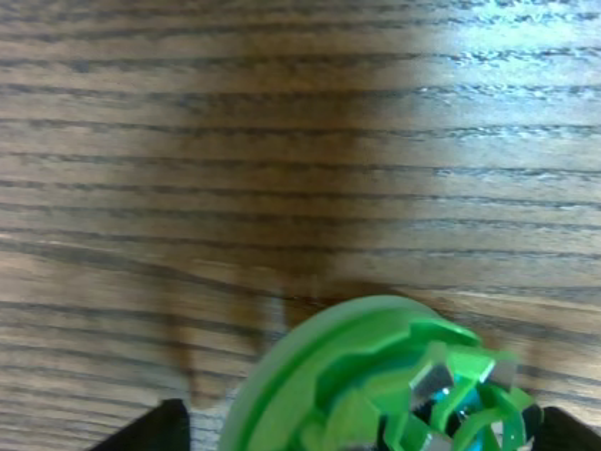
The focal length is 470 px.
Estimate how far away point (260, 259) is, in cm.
9.1
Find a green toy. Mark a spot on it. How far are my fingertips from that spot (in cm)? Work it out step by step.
Where the fingertips would meet: pixel (360, 422), depth ≈ 9.5 cm
Green toy: pixel (383, 420), depth ≈ 7.6 cm
Ahead = object depth − fingertip depth = 7.6 − 9.5 = -1.9 cm
Right of the fingertips ≈ 0.4 cm
Down from the fingertips ≈ -0.7 cm
Straight-line distance = √(ahead² + right² + down²) = √((-1.9)² + 0.4² + (-0.7)²) = 2.1 cm
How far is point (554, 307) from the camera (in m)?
0.09
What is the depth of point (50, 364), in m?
0.10
